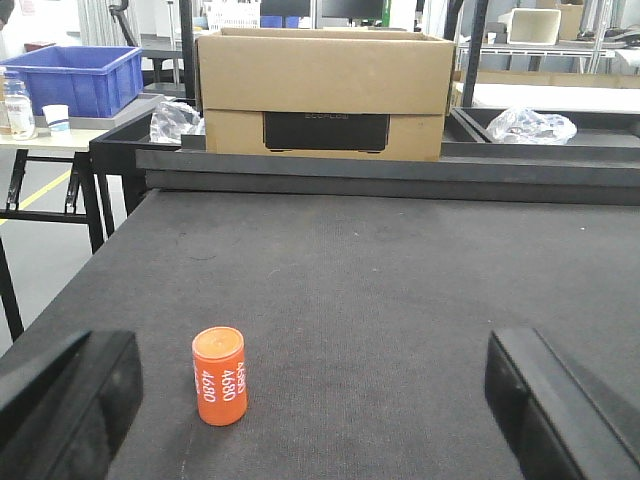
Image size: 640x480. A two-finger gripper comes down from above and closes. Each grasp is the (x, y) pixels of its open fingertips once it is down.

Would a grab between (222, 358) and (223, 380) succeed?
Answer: No

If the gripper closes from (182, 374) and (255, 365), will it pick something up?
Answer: Yes

